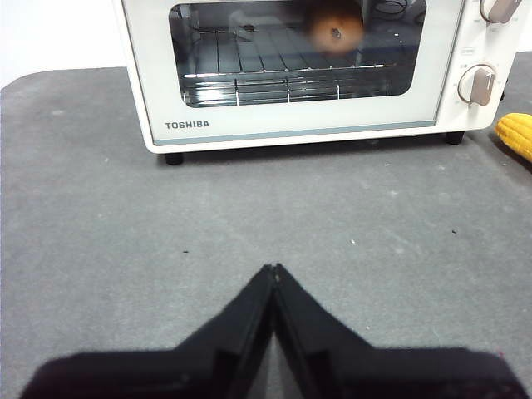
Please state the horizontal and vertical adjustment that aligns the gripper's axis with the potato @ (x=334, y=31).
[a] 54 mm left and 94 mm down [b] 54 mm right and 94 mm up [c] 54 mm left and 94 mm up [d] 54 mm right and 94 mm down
b
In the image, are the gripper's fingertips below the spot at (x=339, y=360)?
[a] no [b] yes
a
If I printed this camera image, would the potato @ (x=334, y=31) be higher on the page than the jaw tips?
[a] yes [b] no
a
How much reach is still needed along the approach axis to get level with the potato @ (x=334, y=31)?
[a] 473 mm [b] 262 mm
b
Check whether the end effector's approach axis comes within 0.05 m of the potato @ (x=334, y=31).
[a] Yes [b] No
b
